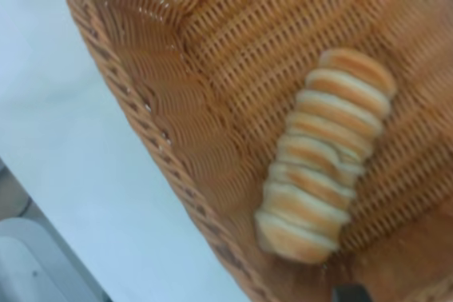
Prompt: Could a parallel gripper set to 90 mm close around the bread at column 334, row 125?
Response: Yes.

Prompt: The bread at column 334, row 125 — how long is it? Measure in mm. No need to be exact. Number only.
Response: 139

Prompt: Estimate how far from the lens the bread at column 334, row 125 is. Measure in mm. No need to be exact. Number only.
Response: 308

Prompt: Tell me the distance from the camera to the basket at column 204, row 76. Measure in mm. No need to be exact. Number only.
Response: 361

